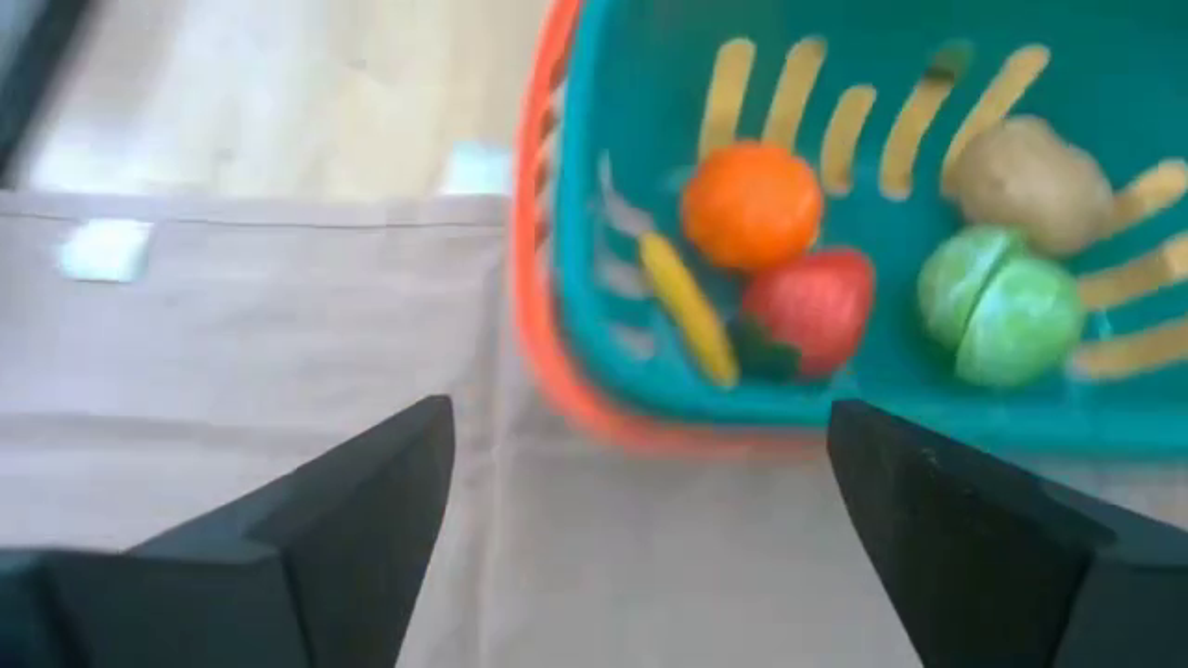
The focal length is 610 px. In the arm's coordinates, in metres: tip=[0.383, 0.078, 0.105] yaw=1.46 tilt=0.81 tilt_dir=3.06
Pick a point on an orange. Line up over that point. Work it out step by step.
Orange: pixel (750, 205)
Spot straight below the gripper: (633, 528)
Offset right in the image ≈ 0.041 m
Offset up in the image ≈ 0.100 m
Image right, in the arm's axes = (cos(yaw), sin(yaw)) = (cos(1.46), sin(1.46)) = (0.111, 0.994)
Image up, in the arm's axes = (-sin(yaw), cos(yaw)) = (-0.994, 0.111)
Move = offset right * image right + offset up * image up = 0.041 * (0.111, 0.994) + 0.100 * (-0.994, 0.111) = (-0.095, 0.052) m
New position = tip + move = (0.383, 0.078) + (-0.095, 0.052) = (0.288, 0.130) m
Distance to move = sqrt((-0.095)^2 + 0.052^2) = 0.108 m
Lined up before the move (within 0.02 m)? 0.108 >= 0.02, so no
